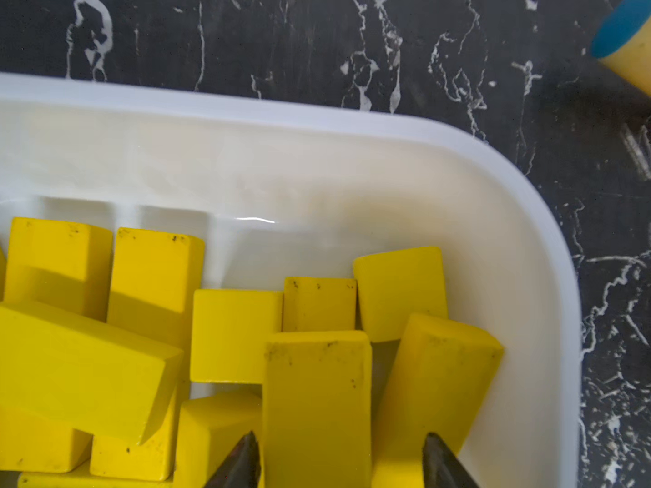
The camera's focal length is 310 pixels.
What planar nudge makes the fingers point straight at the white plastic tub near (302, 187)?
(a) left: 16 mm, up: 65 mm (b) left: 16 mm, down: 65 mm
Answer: (a)
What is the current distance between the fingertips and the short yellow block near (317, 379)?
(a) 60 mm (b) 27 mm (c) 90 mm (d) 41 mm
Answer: (b)
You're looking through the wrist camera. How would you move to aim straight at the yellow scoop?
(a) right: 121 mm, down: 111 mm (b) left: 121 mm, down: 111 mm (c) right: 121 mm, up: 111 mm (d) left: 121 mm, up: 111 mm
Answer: (c)
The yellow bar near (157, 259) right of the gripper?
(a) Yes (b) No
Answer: (b)
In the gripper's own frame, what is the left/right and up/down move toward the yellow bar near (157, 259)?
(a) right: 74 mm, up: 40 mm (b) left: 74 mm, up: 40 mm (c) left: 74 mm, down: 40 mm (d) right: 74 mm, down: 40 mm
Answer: (b)
